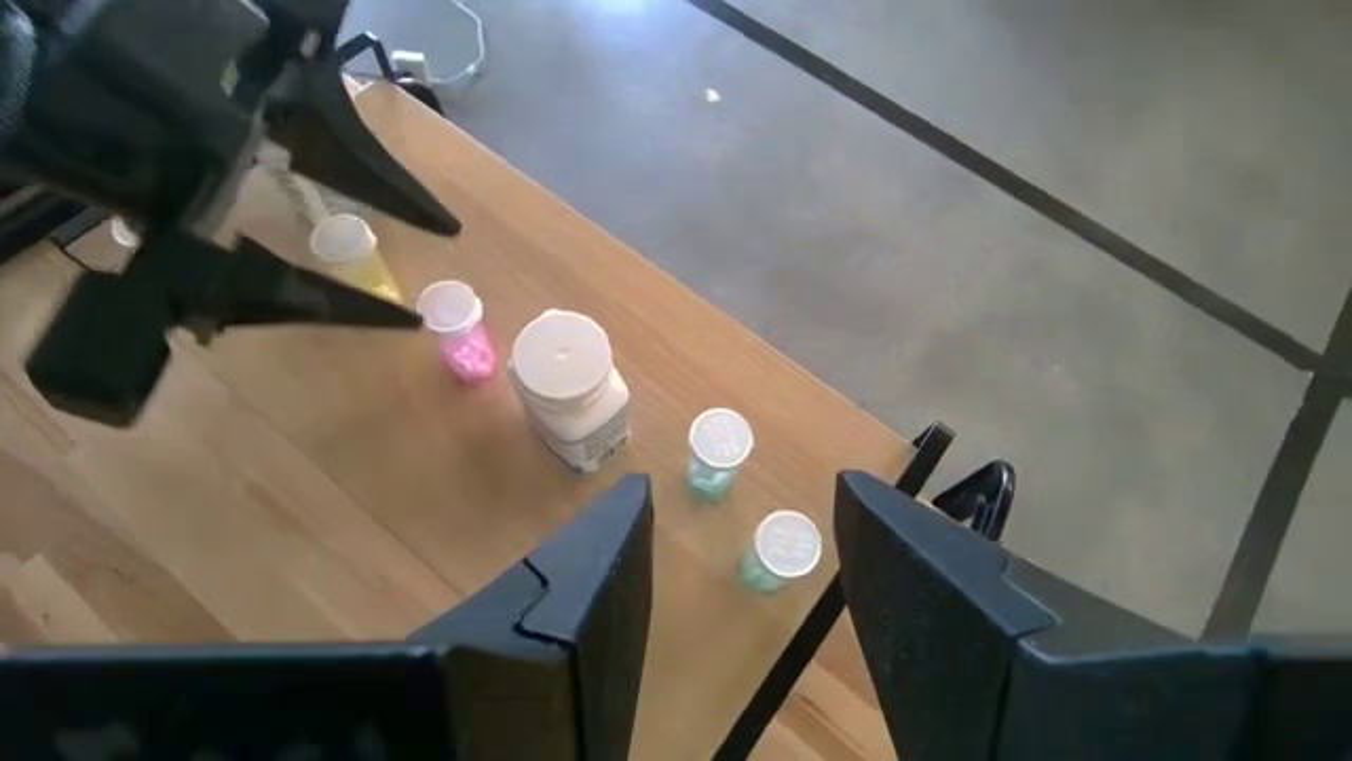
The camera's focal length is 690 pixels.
If you stood in front of the camera looking at it, would the pink bottle at pixel (x=448, y=303) be on your left?

no

If x increases rightward in the image, is the image x of the pink bottle at pixel (x=448, y=303) minus the image x of the white cap at pixel (x=786, y=531) positive or negative?

negative

